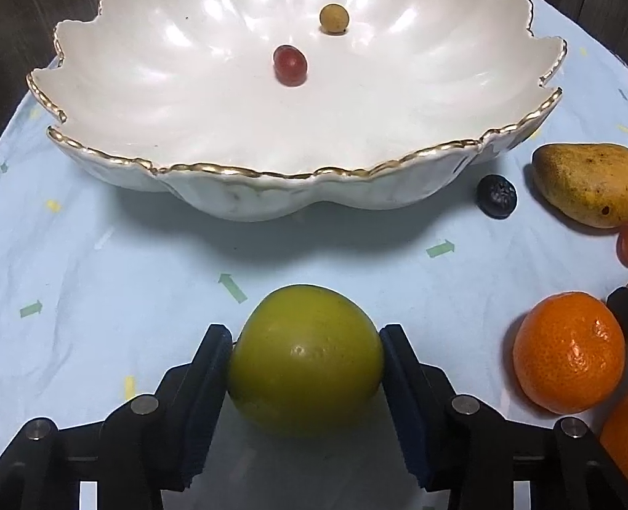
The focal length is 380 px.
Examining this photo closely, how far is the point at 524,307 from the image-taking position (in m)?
0.14

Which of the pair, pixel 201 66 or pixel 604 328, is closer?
pixel 604 328

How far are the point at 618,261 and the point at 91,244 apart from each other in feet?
0.86

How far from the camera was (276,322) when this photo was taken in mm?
97

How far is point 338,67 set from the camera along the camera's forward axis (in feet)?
0.72

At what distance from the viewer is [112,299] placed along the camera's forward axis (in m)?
0.14

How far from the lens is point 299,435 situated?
98mm

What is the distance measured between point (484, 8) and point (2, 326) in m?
0.33

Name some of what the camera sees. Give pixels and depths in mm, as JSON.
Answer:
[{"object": "red grape", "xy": [290, 64], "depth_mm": 199}, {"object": "green fruit", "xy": [306, 367], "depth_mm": 91}, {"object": "white scalloped bowl", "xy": [432, 109], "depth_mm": 194}, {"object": "small tan fruit", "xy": [334, 18], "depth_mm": 229}]

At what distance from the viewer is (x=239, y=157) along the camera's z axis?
17.7 cm

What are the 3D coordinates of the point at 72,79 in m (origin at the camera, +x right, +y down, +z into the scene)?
(-0.125, -0.090, 0.151)

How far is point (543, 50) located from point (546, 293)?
0.12 m

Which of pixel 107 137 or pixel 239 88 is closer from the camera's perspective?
pixel 107 137

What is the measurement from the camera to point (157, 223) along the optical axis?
0.541 feet

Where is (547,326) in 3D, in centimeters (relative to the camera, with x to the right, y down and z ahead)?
(7.8, 2.5, 10.8)

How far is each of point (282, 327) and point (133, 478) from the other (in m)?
0.05

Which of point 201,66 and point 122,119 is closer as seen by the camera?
point 122,119

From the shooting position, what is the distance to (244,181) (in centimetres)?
9.2
